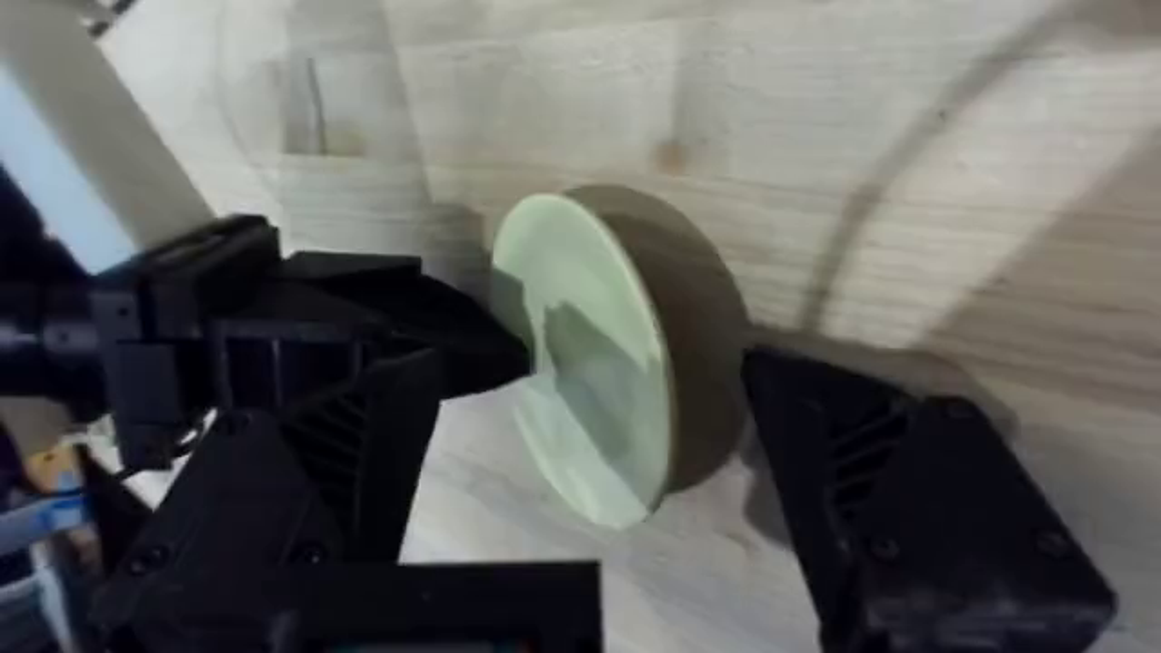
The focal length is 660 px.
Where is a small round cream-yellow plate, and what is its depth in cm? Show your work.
Location: (570, 298)
Endpoints: (552, 196), (621, 526)
Apparent size = sqrt((621 - 552)^2 + (526 - 196)^2) = 337 px
Actual size ≈ 11.0 cm
Depth = focal length * actual size / apparent size = 660 * 11.0 / 337 = 21.5 cm
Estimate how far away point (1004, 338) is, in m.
0.162
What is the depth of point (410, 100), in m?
0.279
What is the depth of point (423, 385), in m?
0.180
